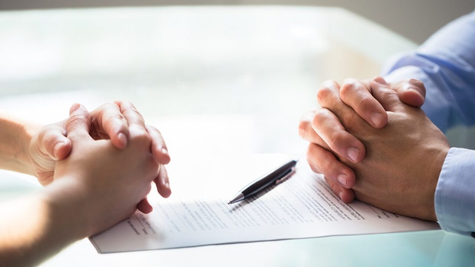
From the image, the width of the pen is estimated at 1.1 cm.
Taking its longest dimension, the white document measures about 28.9 cm.
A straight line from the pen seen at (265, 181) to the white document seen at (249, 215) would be 5.7 cm long.
